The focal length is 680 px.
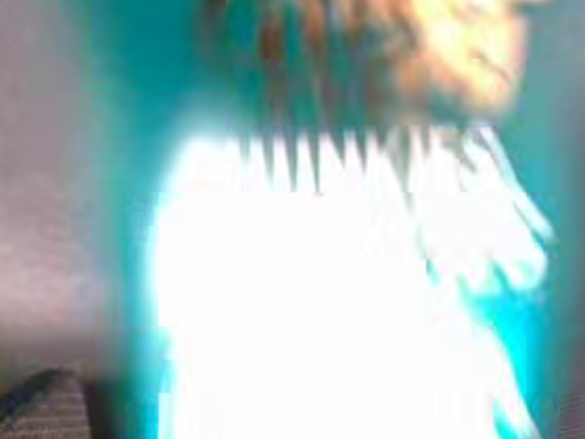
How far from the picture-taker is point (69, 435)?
9.9cm

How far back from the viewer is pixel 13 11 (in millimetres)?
139

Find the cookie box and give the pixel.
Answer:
(349,210)

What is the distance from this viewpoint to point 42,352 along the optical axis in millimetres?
153

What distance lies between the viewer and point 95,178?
0.15m

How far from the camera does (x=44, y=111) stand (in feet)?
0.48

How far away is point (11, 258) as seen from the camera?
0.15 m

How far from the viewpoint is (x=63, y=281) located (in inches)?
5.95

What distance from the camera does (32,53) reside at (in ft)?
0.47
